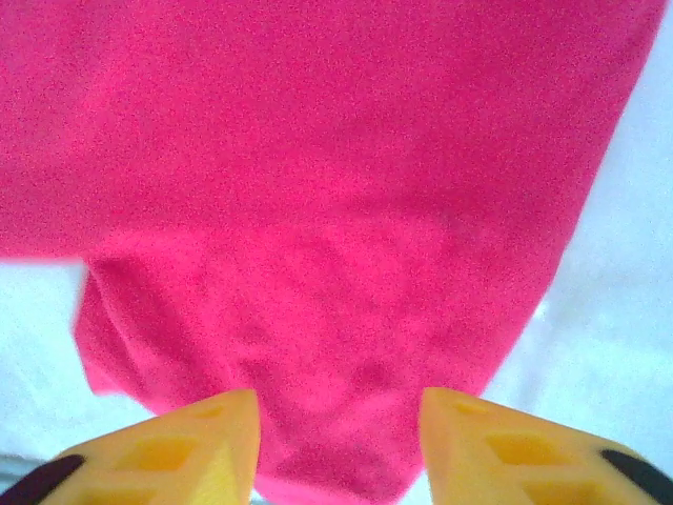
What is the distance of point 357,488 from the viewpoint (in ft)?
0.636

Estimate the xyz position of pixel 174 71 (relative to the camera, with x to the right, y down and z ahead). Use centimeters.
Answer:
(-6.0, -6.9, 15.6)

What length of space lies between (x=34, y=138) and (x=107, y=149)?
40mm

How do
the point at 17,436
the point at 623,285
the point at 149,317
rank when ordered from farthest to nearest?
the point at 17,436
the point at 149,317
the point at 623,285

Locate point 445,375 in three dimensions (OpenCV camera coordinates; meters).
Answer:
(0.046, 0.049, 0.168)

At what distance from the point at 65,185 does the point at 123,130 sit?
0.144 ft

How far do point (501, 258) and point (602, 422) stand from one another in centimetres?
7.8

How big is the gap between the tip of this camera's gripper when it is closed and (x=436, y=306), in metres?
0.078

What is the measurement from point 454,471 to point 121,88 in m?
0.174

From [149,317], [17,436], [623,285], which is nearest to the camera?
[623,285]

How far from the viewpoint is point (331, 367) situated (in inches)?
7.10

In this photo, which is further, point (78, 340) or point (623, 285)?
point (78, 340)

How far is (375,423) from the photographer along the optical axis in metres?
0.185

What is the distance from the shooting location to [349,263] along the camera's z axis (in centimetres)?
16.3

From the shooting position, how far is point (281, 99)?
5.85 inches

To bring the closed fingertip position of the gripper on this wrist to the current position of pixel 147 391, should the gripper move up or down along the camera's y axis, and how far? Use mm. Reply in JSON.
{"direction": "down", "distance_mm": 34}

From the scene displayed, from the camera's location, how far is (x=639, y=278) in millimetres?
139

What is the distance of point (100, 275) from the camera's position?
0.638ft

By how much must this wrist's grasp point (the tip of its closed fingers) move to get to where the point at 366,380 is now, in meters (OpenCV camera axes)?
(0.014, 0.019, 0.085)

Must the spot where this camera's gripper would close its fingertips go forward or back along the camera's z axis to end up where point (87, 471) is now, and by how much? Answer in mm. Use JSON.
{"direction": "back", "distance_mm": 33}

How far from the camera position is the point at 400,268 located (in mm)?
158

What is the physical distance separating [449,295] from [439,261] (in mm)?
14

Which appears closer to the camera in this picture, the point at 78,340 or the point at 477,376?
the point at 477,376

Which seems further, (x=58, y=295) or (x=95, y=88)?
(x=58, y=295)

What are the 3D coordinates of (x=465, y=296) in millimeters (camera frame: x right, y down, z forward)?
(50, 16, 155)

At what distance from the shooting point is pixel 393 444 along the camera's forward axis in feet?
0.610

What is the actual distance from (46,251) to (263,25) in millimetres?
155
